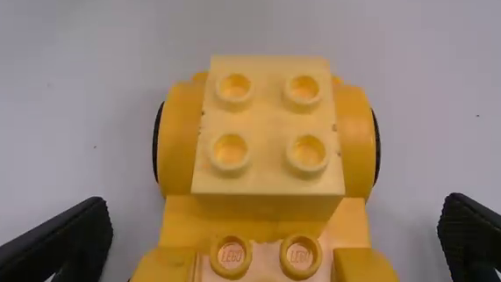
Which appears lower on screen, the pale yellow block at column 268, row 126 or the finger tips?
The finger tips
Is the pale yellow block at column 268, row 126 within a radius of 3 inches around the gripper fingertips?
Yes
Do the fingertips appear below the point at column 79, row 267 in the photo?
No
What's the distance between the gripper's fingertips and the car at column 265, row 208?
19 millimetres
